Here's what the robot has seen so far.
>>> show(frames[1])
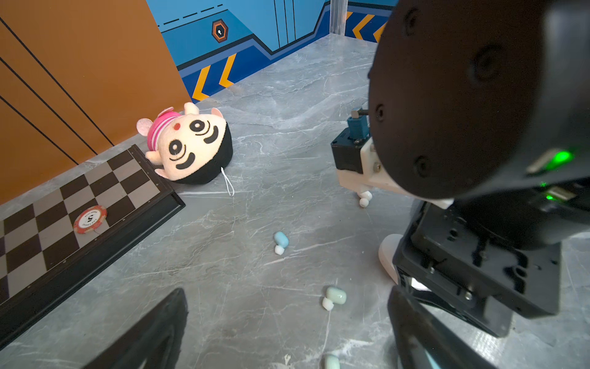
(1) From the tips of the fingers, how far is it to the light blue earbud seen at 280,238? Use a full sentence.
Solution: The distance separating the light blue earbud seen at 280,238 from the fingertips is 7 inches.
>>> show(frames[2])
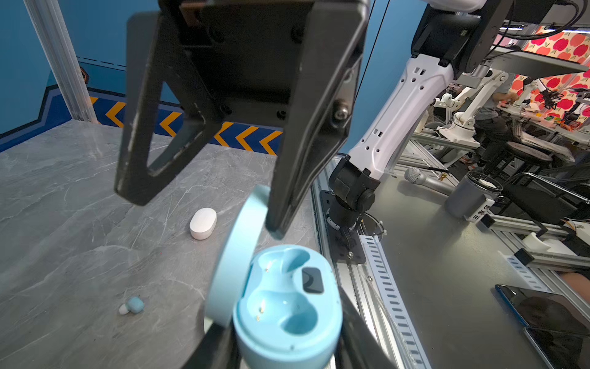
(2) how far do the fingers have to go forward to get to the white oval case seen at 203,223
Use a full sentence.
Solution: The forward distance from the fingertips along the gripper's axis to the white oval case seen at 203,223 is 10 inches.
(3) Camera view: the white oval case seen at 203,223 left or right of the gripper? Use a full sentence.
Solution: Aligning the TCP with the white oval case seen at 203,223 requires a shift to the left.
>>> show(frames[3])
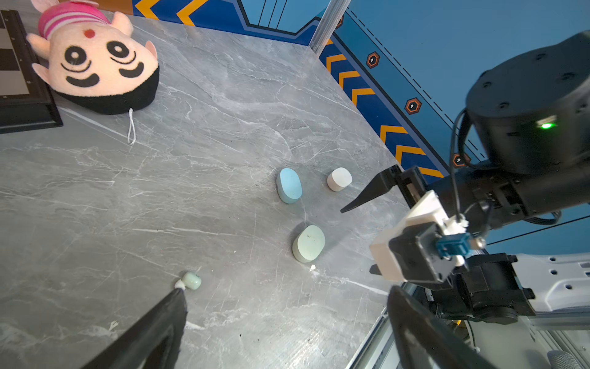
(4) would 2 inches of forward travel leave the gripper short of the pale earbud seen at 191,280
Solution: Yes.
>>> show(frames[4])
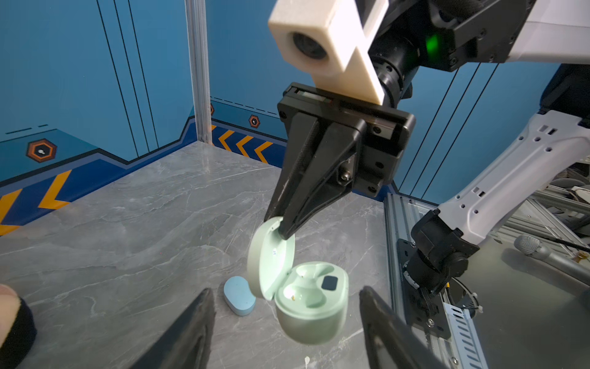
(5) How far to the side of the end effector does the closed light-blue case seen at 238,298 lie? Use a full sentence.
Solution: Relative to the jaws, the side-to-side position of the closed light-blue case seen at 238,298 is 3 inches to the left.
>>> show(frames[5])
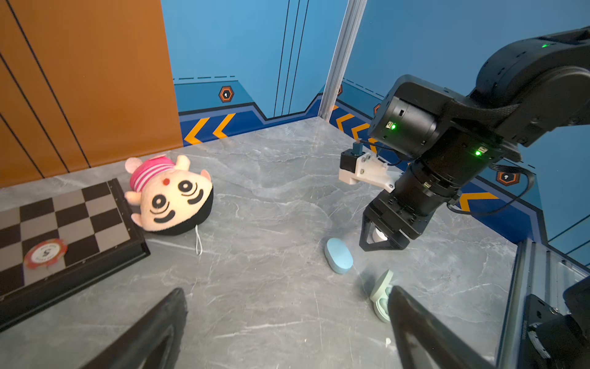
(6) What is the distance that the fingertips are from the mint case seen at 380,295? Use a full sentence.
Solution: Distance from the claw tips to the mint case seen at 380,295 is estimated at 12 inches.
